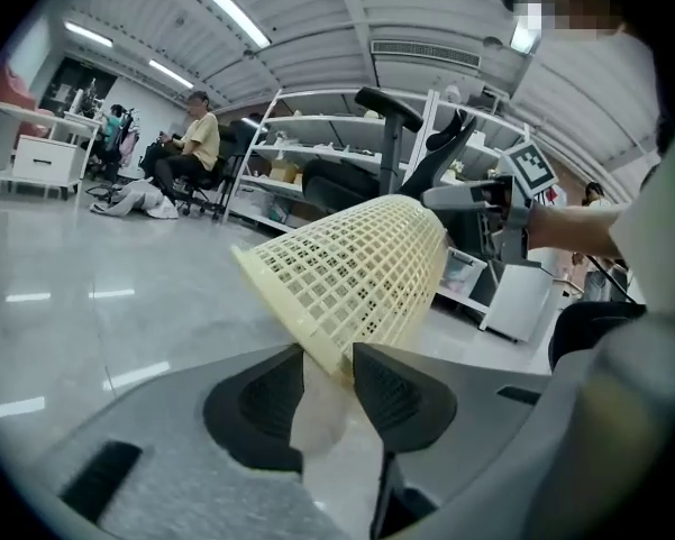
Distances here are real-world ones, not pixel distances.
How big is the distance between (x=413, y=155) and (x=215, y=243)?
1.568 metres

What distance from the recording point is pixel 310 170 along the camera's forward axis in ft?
1.574

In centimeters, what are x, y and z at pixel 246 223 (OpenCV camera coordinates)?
(-123.3, -62.0, 206.2)

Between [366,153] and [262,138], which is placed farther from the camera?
[262,138]

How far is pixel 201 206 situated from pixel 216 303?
1791mm

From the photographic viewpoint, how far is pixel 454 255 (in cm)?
107.8

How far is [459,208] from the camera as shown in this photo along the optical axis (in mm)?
174

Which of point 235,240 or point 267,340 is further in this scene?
point 235,240

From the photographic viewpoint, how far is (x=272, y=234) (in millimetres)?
2001

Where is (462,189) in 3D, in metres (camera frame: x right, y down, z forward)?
(0.152, -0.096, 0.167)

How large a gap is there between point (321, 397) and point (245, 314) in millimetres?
244

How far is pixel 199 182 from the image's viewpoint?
1.244 meters

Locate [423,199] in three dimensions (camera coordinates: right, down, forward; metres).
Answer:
(0.111, -0.089, 0.193)

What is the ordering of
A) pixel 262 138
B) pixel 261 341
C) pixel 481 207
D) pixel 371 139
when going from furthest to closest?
pixel 262 138
pixel 371 139
pixel 261 341
pixel 481 207

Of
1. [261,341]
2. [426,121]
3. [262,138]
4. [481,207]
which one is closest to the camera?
[481,207]

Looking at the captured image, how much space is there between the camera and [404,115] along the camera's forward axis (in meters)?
0.399

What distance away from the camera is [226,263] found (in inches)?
23.20

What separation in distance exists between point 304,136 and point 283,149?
584mm

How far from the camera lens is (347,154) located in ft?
4.417

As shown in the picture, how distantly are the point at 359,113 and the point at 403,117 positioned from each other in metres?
1.899

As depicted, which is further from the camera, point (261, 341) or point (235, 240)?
point (235, 240)

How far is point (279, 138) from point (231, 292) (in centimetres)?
227.7

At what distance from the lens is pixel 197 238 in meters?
0.719
